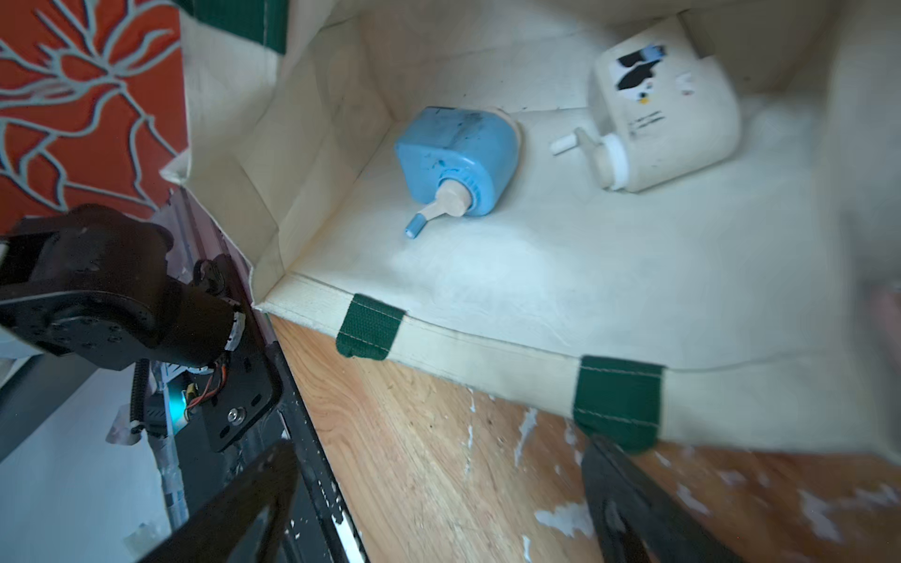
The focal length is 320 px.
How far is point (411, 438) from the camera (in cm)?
21.8
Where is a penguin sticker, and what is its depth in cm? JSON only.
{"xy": [633, 67], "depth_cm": 19.4}
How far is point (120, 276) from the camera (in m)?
0.206
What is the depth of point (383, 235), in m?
0.271
